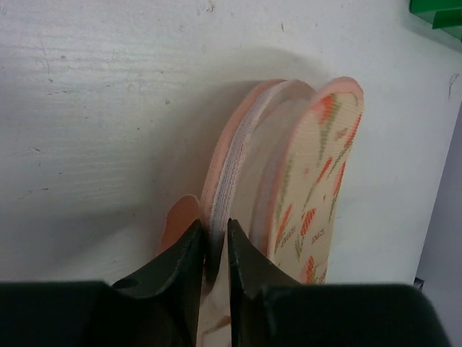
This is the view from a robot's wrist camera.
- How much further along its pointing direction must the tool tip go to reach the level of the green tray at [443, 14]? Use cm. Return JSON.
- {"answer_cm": 25.3}
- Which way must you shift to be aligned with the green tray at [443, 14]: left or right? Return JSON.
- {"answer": "right"}
